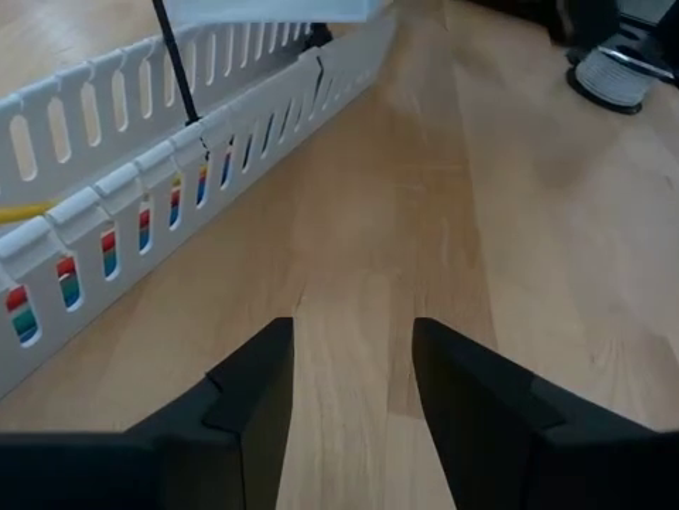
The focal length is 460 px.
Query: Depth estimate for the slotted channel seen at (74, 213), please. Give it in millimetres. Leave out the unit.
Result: 107
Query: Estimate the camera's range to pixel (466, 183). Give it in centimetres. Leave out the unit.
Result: 25.0
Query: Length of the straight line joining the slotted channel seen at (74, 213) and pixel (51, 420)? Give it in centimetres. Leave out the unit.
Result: 5.7
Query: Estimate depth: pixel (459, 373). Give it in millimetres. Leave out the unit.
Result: 81
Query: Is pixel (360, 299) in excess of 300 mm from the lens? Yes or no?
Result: no
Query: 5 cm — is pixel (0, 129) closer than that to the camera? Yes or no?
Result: no
